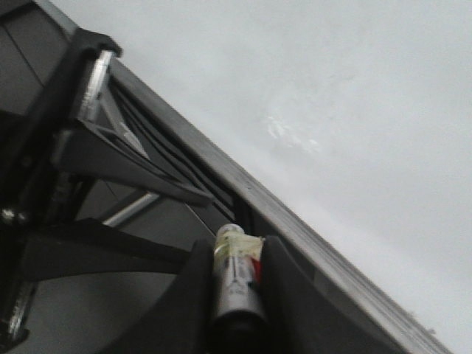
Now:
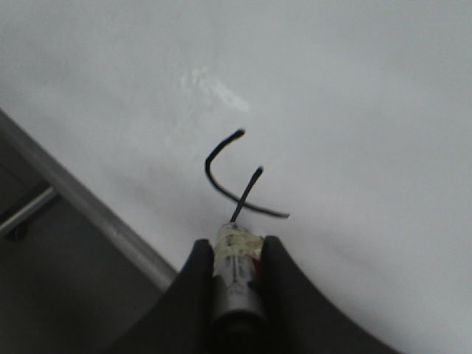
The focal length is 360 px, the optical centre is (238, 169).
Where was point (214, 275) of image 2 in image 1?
on the gripper
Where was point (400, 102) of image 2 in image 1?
out of view
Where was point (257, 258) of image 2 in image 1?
on the gripper
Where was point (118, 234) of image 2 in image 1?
[253, 188]
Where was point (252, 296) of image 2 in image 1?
on the gripper
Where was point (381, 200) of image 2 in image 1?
out of view
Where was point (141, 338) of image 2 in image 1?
on the gripper
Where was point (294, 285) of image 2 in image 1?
on the gripper
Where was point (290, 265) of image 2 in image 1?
on the gripper
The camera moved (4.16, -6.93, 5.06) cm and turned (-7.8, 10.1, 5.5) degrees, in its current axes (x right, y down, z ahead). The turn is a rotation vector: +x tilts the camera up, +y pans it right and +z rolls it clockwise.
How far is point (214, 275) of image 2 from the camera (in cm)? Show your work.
Same point in image 1: it moves with the camera, so can't triangulate
Depth by eye: about 9.6 cm
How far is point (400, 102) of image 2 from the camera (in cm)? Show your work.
Same point in image 1: out of view, so can't triangulate
Depth by eye: about 16.2 cm
